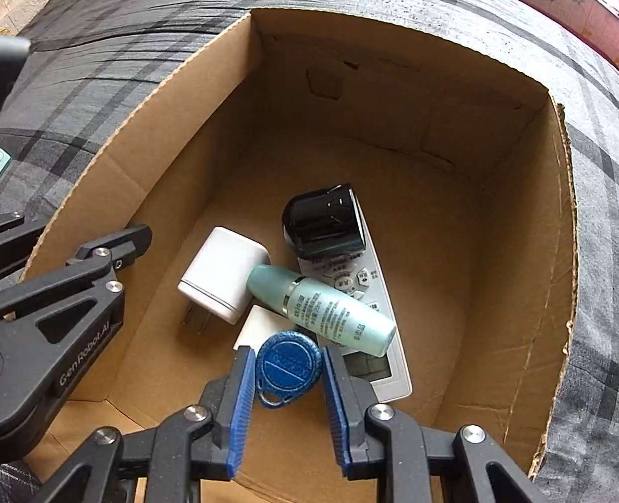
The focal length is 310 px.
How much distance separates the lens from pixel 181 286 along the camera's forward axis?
0.179 m

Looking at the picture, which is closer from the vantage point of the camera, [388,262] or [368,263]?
[368,263]

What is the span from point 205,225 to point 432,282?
17.1 cm

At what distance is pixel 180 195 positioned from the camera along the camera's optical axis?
0.193 meters

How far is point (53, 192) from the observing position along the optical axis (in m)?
0.244

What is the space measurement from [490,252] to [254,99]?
0.215 m

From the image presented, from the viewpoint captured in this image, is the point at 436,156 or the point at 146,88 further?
the point at 146,88

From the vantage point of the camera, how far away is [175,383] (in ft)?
0.584

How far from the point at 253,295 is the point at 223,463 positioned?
12.3 centimetres

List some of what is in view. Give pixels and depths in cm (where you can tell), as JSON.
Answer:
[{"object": "white remote", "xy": [374, 299]}, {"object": "blue key fob", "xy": [290, 367], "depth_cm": 11.5}]

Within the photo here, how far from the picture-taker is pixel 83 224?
12.0 cm

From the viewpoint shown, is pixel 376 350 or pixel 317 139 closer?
pixel 376 350

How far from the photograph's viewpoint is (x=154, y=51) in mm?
347

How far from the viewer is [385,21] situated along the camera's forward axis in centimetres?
15.5

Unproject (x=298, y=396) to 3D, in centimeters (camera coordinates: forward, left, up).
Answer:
(11.3, 0.4, -5.8)

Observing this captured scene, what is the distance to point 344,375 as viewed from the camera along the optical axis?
3.71 inches

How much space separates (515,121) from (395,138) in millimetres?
103

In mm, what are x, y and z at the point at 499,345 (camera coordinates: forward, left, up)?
(132, -99, -46)
